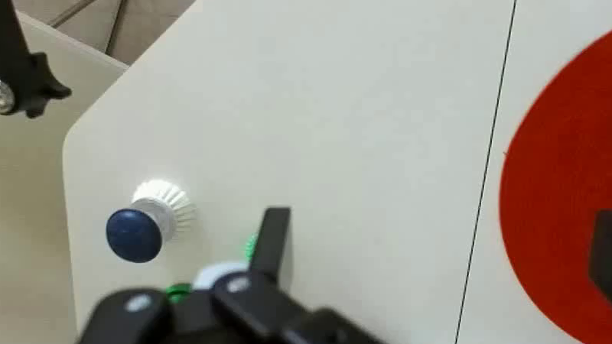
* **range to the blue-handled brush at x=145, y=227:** 55 centimetres
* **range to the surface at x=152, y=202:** 59 centimetres
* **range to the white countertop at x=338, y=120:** 55 centimetres
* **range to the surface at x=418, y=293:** 59 centimetres
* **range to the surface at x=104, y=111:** 61 centimetres
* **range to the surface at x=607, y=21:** 47 centimetres
